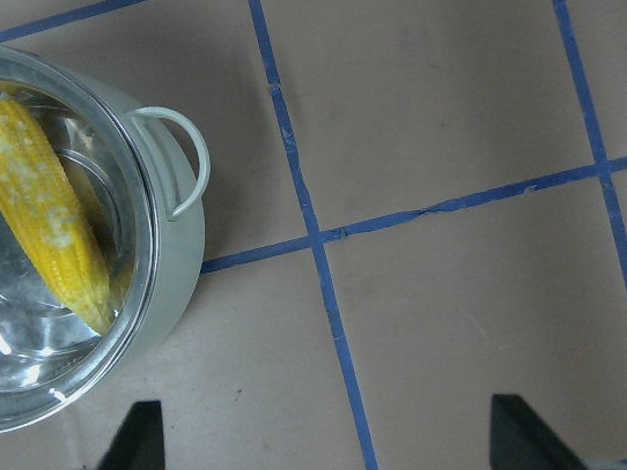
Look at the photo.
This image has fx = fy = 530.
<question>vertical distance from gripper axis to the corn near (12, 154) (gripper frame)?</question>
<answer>You need 3.2 inches up.</answer>
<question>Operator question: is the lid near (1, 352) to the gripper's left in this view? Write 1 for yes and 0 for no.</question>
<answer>1</answer>
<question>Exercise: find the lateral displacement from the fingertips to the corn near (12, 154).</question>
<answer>Looks like 7.9 inches to the left.</answer>
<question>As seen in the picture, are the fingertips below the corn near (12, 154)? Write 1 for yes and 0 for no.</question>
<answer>1.</answer>
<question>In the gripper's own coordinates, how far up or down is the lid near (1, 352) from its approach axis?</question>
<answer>You'd move 2.6 inches down.</answer>
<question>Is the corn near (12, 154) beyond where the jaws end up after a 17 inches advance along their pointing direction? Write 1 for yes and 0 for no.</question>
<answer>0</answer>
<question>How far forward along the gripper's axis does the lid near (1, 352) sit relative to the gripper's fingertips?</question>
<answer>9.2 inches.</answer>
